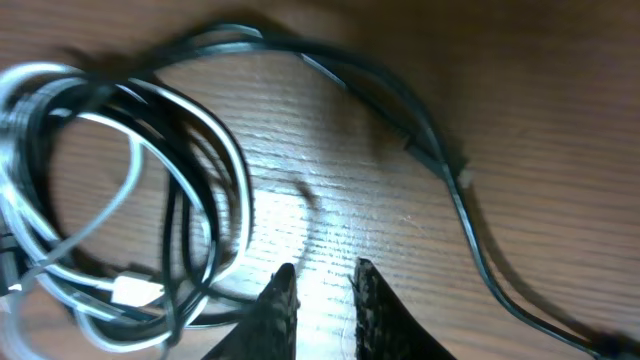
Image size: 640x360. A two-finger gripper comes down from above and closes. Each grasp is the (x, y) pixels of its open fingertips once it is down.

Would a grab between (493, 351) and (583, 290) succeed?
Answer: Yes

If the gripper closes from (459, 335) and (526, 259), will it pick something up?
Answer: No

